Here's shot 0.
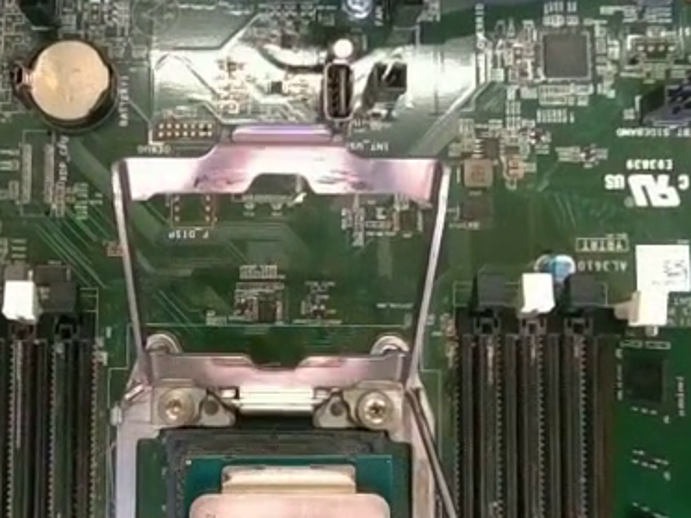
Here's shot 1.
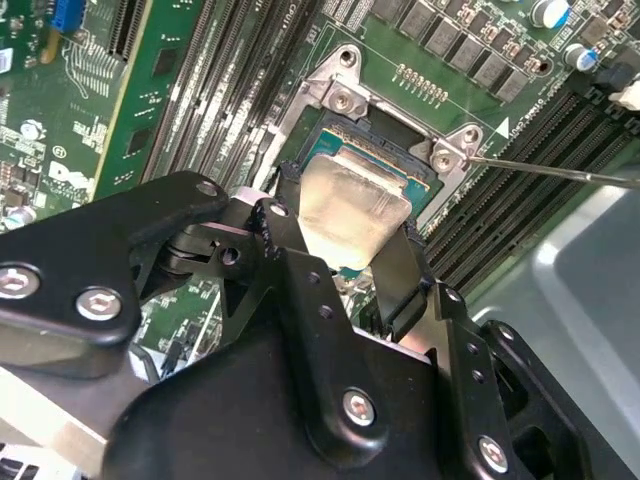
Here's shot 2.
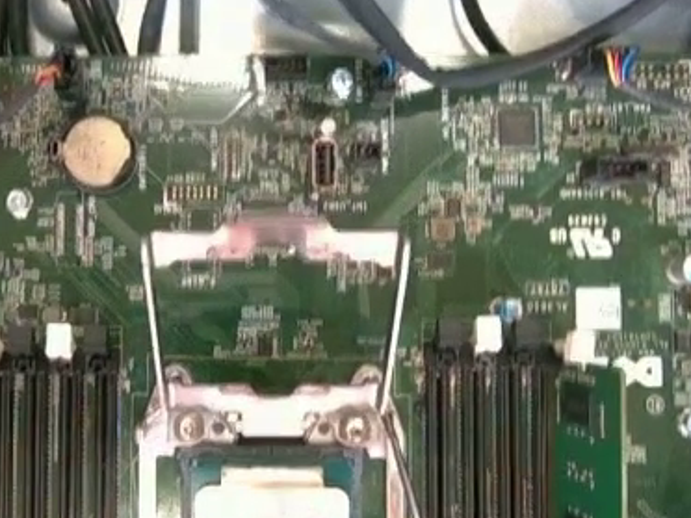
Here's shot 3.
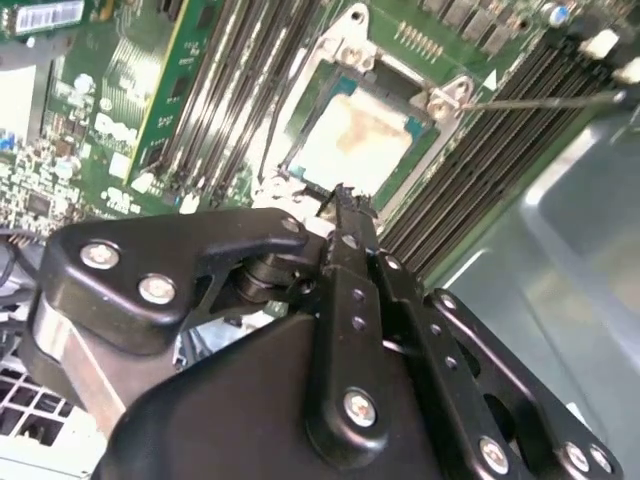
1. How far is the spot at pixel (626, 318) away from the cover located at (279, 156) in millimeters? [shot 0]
90 millimetres
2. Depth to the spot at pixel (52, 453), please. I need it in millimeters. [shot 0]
168 millimetres
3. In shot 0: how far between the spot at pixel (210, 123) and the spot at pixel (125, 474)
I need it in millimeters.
87 millimetres
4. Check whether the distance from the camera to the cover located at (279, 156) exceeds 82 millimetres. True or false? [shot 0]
true
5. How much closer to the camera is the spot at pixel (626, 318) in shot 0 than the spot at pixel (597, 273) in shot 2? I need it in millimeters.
51 millimetres
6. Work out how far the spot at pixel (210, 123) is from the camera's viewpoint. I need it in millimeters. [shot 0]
180 millimetres
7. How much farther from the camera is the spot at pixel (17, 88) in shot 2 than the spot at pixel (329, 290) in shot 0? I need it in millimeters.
28 millimetres
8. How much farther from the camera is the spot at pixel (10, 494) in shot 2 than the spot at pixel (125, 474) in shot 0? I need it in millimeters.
29 millimetres
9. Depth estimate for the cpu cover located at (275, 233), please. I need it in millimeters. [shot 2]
211 millimetres
